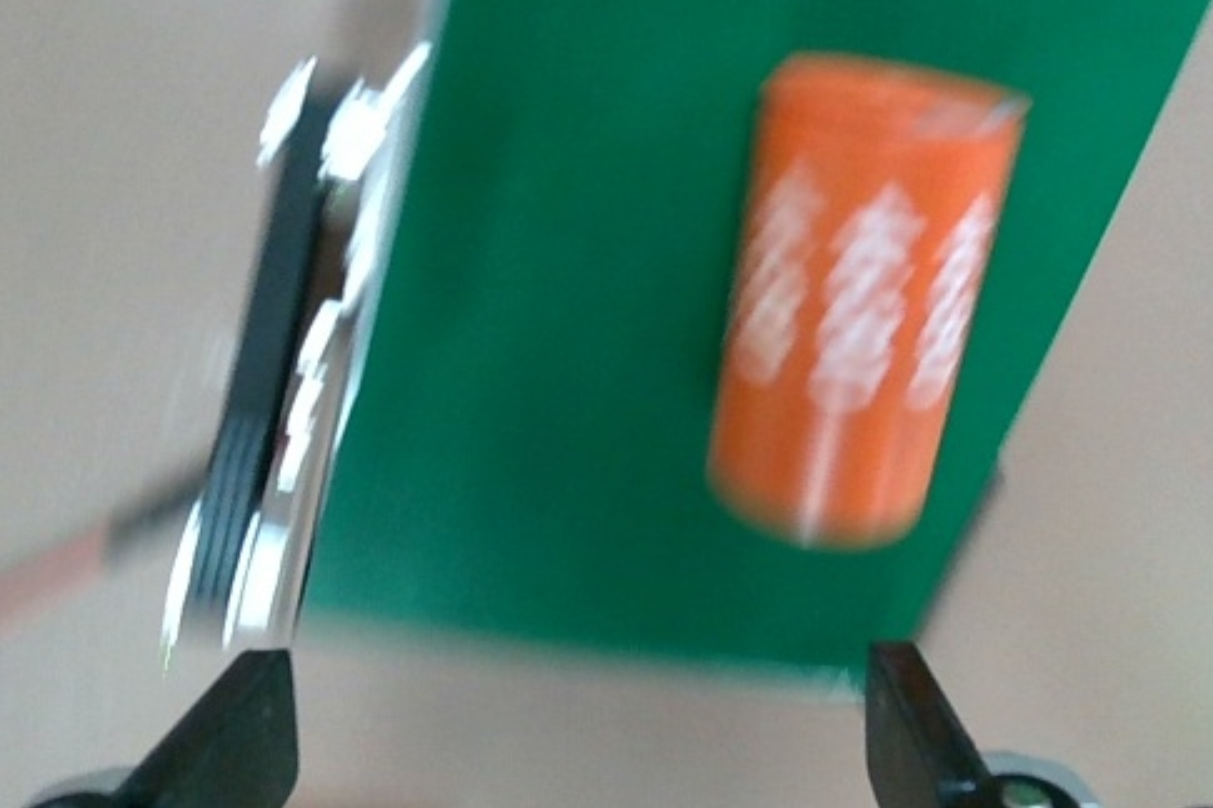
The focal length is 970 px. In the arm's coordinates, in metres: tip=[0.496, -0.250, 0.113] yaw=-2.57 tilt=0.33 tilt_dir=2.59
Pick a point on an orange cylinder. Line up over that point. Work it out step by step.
Orange cylinder: at (881, 163)
Going straight down, the gripper lands at: (564, 492)
Gap right in the image ≈ 0.058 m
Gap up in the image ≈ 0.077 m
Image right, in the arm's axes = (cos(yaw), sin(yaw)) = (cos(-2.57), sin(-2.57)) = (-0.841, -0.541)
Image up, in the arm's axes = (-sin(yaw), cos(yaw)) = (0.541, -0.841)
Move = gap right × image right + gap up × image up = 0.058 × (-0.841, -0.541) + 0.077 × (0.541, -0.841) = (-0.007, -0.096) m
Goal = tip + move = (0.496, -0.250) + (-0.007, -0.096) = (0.489, -0.346) m
Length of the move = √((-0.007)² + (-0.096)²) = 0.096 m
Already lined up (within 0.02 m)? 0.096 ≥ 0.02, so no
